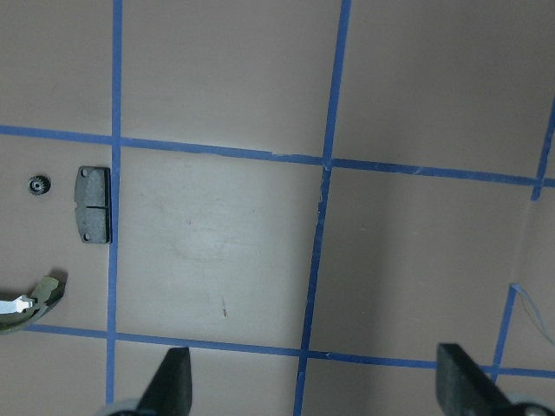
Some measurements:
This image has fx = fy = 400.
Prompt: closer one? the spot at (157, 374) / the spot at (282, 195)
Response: The spot at (157, 374), by the look of it.

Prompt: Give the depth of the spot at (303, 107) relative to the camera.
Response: The depth is 45.9 centimetres.

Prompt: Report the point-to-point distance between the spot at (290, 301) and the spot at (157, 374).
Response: The distance is about 37.7 centimetres.

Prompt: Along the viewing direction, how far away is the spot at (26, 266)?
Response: Looks like 48.6 centimetres.

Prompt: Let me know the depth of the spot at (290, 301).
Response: 49.3 centimetres from the camera.

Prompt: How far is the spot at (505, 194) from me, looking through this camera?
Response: It's roughly 47.4 centimetres from the lens.

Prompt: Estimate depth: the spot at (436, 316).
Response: Estimated at 49.6 centimetres.

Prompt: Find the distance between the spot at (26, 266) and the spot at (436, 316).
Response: About 50.6 centimetres apart.

